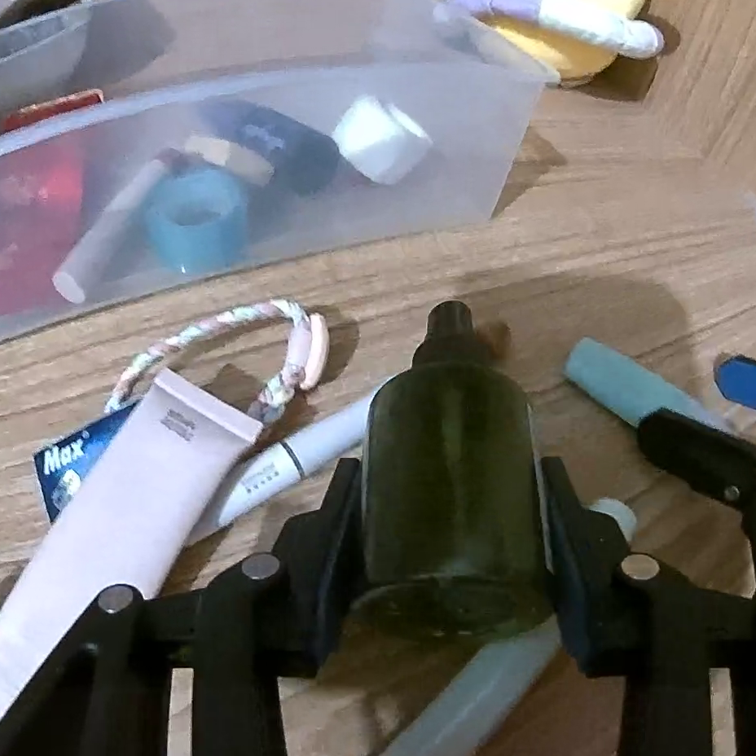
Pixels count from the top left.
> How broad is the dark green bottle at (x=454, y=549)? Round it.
3 centimetres.
